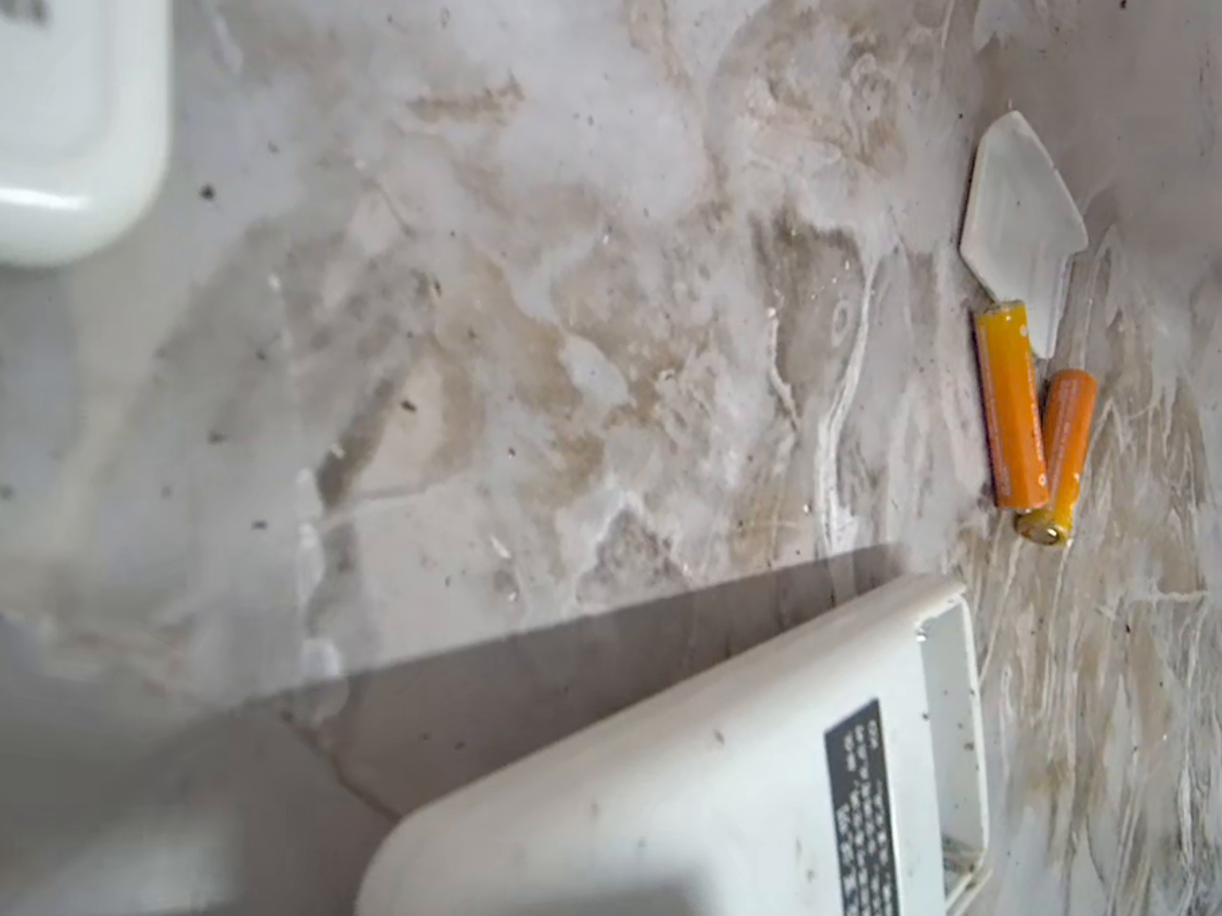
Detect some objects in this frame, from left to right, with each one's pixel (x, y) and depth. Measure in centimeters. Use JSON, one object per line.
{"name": "orange battery", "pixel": [1006, 362], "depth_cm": 19.9}
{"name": "orange battery", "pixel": [1070, 404], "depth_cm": 22.0}

